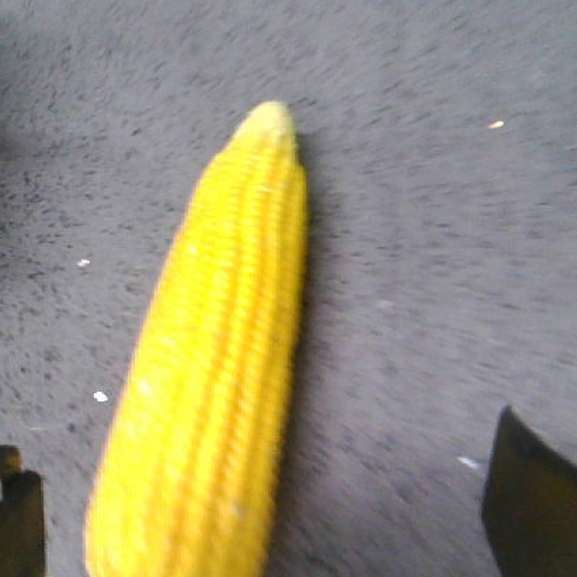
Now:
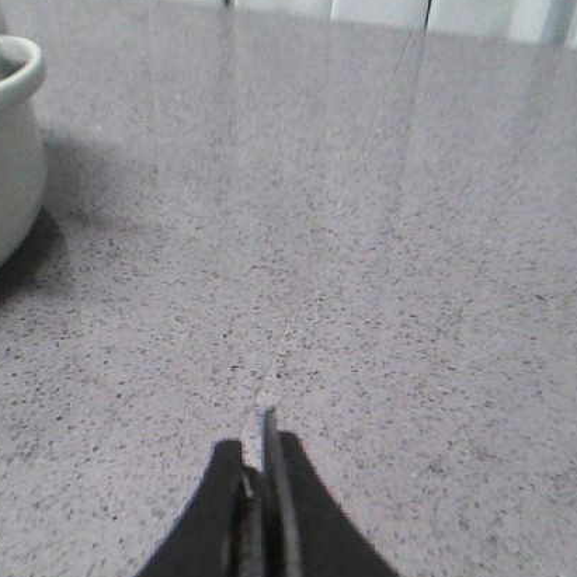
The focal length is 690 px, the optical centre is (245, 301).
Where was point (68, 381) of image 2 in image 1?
[2, 417]
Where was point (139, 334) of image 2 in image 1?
[84, 322]
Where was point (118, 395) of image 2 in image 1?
[70, 422]
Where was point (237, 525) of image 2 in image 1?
on the gripper
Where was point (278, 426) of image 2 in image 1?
hidden
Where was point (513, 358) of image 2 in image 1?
out of view
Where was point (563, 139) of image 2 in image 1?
out of view
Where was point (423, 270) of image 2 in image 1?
[447, 143]
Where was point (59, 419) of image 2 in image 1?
hidden
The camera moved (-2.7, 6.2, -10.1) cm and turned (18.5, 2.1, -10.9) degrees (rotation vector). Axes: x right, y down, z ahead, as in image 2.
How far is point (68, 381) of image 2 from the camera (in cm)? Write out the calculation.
Match in image 1: (2, 417)
Lens distortion: small
With the camera's turn undone = (2, 417) rotated by (-18.5, -2.1, 10.9) degrees = (-97, 611)
Disparity in y = 611 - 381 = 230 px
Pixels from centre = 611 - 301 = 310 px
Depth = (focal length × move down - pixels from centre × move ahead) / disparity = (690 × 6.2 - 310 × (-10.1)) / 230 = (4278 - (-3131)) / 230 = 7409 / 230 = 32.2 cm
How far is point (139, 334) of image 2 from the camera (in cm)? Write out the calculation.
Match in image 1: (84, 322)
Lens distortion: small
With the camera's turn undone = (84, 322) rotated by (-18.5, -2.1, 10.9) degrees = (24, 519)
Disparity in y = 519 - 334 = 185 px
Pixels from centre = 519 - 301 = 218 px
Depth = (focal length × move down - pixels from centre × move ahead) / disparity = (690 × 6.2 - 218 × (-10.1)) / 185 = (4278 - (-2201.8)) / 185 = 6479.8 / 185 = 35.0 cm
